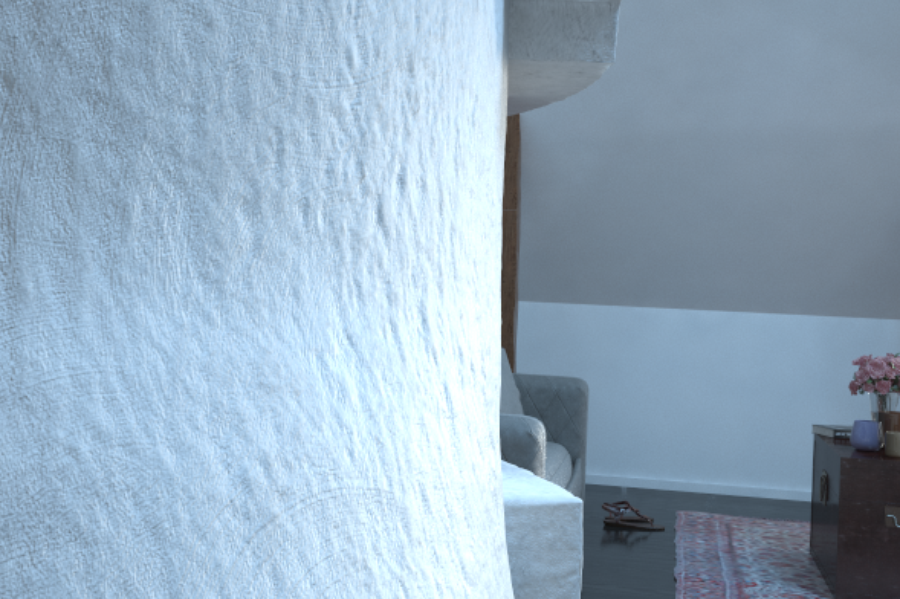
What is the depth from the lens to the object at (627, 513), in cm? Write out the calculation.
Edges: (607, 513), (652, 518)
Real span across the view ~ 20.3 cm
Span in pixels = sqrt((652 - 607)**2 + (518 - 513)**2) = 45 px
Focal length ~ 1360 px
Distance from the camera = focal length * real span / span in pixels = 1360 * 20.3 / 45 = 613.5 cm
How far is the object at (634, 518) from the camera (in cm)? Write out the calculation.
Edges: (603, 523), (664, 527)
Real span across the view ~ 26.6 cm
Span in pixels = sqrt((664 - 603)**2 + (527 - 523)**2) = 61 px
Distance from the camera = focal length * real span / span in pixels = 1360 * 26.6 / 61 = 593.0 cm
